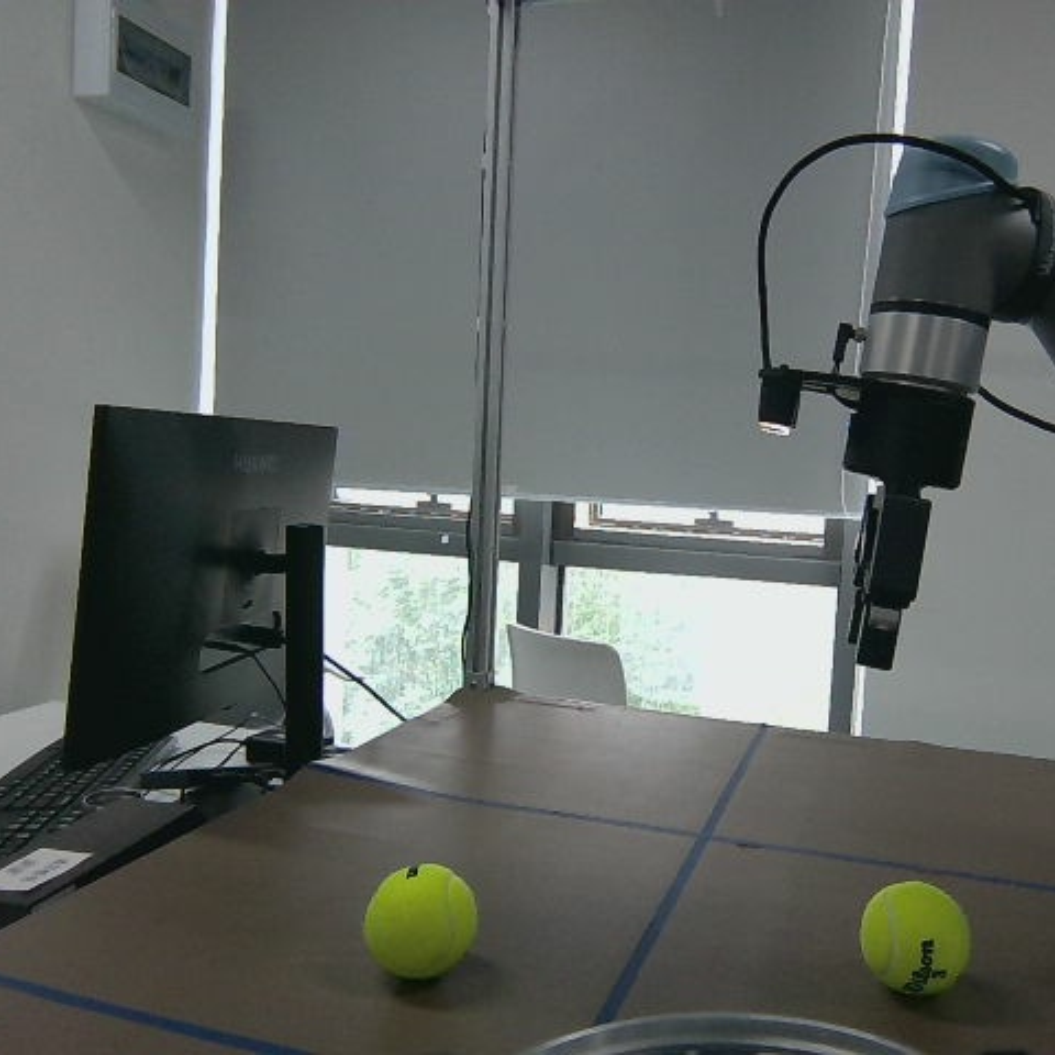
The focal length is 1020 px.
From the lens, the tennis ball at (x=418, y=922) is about 62 cm away.
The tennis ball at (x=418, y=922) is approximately 7 cm in width.
